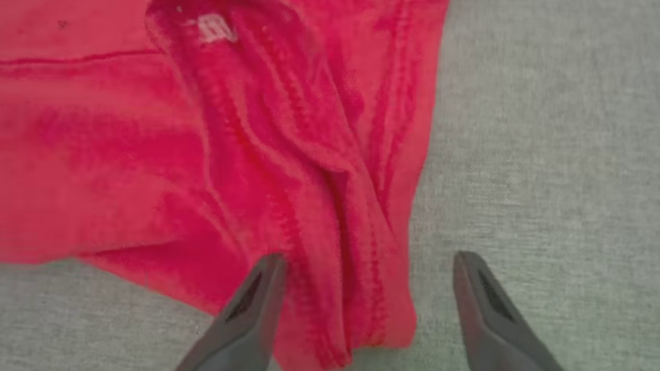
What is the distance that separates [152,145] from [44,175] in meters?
0.04

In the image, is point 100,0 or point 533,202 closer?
point 533,202

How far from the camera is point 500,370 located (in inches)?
2.96

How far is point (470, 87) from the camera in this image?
0.483 feet

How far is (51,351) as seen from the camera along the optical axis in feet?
0.44

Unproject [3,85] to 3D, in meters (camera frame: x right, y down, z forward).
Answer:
(-0.121, -0.037, 0.159)

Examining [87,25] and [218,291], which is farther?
[87,25]

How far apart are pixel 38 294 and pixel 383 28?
0.482ft

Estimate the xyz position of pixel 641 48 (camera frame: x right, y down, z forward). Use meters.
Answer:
(0.118, -0.052, 0.147)

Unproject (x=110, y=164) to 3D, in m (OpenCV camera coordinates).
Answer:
(-0.073, -0.007, 0.143)

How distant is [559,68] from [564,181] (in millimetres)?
46

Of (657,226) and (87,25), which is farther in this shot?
(87,25)

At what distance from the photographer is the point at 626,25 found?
6.00 inches

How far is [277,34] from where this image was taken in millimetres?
121

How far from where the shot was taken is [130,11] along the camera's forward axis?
6.71 inches

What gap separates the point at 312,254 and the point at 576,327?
79 millimetres

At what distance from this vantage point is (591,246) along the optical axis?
0.396 ft

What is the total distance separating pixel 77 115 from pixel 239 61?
0.07 metres

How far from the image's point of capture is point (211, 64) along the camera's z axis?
0.402ft

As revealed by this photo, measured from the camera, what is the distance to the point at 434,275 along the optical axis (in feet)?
0.41

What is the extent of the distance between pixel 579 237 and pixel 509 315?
57 millimetres
